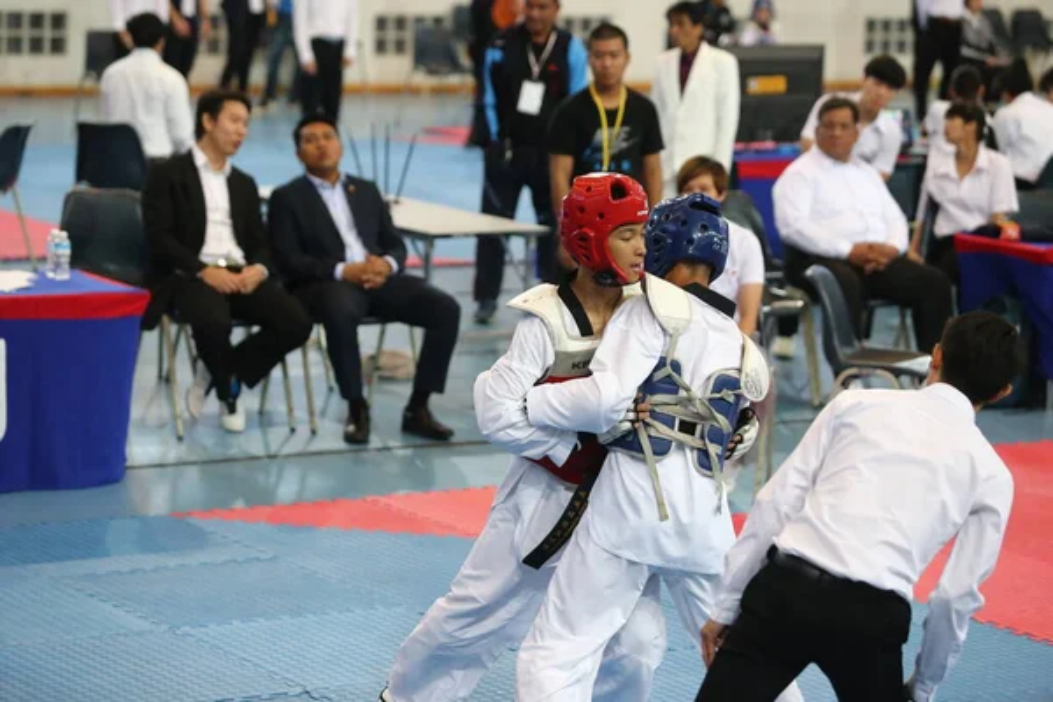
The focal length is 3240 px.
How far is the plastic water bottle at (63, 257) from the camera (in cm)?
1318.5
